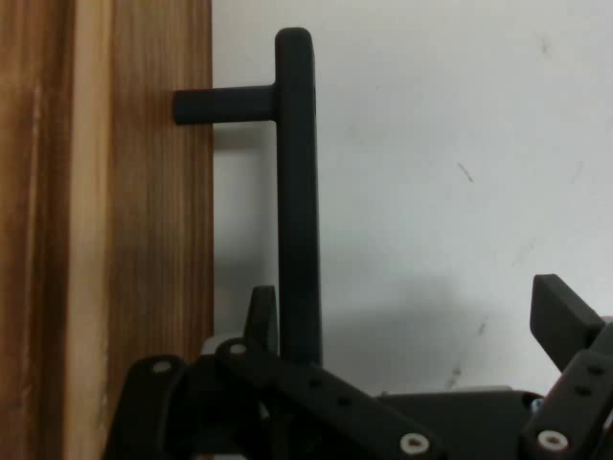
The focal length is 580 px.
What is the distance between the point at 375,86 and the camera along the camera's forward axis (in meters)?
0.281

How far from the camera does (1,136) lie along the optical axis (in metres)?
0.159

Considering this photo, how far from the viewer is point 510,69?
27.2 cm

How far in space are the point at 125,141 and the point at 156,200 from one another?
0.098 feet

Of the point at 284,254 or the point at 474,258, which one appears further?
the point at 474,258

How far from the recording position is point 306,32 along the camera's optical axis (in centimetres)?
22.4

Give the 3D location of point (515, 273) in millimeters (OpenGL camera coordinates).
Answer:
(93, -20, -260)

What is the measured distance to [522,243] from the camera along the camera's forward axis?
0.856 ft

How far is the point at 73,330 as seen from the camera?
6.35 inches

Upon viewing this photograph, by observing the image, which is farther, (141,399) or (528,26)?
(528,26)

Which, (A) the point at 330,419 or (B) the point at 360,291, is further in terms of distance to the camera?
(B) the point at 360,291

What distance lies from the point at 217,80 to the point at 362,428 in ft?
0.754

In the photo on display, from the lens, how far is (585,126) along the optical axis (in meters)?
0.263

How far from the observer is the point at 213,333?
10.58 inches

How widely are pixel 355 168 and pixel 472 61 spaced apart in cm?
7.4

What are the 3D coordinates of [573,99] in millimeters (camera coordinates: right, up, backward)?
(121, 59, -266)

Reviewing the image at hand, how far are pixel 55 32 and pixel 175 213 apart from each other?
0.259ft
